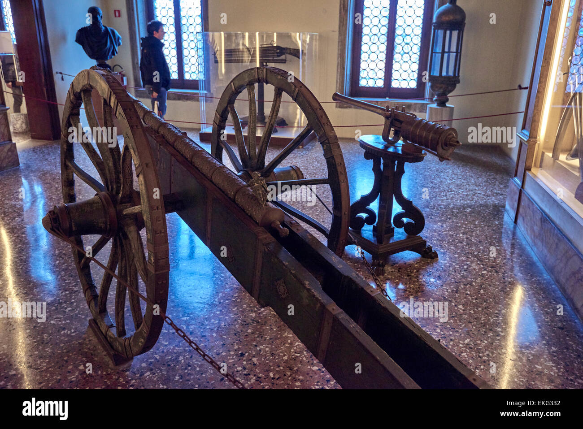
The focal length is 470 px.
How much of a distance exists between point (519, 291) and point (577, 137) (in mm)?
1241

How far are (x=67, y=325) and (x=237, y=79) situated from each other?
1847 millimetres

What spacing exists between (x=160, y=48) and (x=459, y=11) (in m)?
4.49

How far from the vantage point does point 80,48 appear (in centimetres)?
830

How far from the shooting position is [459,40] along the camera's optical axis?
690 centimetres

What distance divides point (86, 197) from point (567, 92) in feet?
15.3

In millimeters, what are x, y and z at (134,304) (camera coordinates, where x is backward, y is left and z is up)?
(-2139, 713, -408)

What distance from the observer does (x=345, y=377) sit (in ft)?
5.26

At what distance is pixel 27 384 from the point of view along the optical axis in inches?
90.8

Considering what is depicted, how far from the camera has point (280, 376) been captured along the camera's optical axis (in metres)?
2.39

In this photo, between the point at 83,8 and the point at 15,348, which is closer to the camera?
the point at 15,348

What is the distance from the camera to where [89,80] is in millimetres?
2061

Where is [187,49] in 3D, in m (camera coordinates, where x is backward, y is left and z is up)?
(-9.26, 2.04, 3.25)

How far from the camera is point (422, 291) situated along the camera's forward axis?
323cm

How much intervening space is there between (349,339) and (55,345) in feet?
6.10

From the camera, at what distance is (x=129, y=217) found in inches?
83.4

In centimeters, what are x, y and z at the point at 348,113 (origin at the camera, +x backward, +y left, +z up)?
(-845, -102, 182)

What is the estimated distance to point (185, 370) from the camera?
2.42m

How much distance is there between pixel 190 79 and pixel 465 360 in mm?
8319
